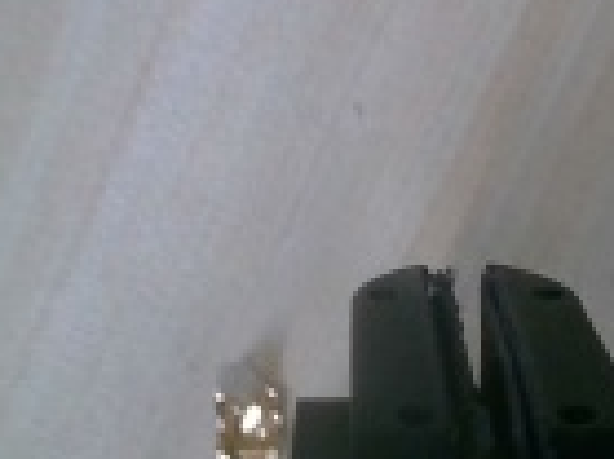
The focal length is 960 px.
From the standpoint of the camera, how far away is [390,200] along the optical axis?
0.142 m

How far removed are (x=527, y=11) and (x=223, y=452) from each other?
0.079 meters

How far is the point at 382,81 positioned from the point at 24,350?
0.219 feet

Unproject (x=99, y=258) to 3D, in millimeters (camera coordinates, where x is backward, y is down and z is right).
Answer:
(-145, 4, -31)

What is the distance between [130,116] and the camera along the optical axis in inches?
5.65

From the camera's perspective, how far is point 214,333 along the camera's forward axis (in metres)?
0.144

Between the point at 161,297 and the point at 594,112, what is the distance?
0.228ft

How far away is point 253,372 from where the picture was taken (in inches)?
5.67

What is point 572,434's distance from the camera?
7.4 centimetres

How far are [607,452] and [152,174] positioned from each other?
0.287 feet

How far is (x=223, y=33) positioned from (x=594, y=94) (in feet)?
0.180

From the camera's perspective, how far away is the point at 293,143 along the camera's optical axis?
5.60 inches

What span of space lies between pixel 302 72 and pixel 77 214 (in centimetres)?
3.9

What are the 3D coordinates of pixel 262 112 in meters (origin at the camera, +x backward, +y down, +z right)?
(-0.142, -0.017, -0.006)

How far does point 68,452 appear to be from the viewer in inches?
5.77

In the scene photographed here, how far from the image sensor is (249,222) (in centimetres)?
14.3

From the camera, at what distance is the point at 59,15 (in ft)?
0.470

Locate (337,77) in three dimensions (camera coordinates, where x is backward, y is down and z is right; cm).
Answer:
(-14.1, -2.2, 0.5)
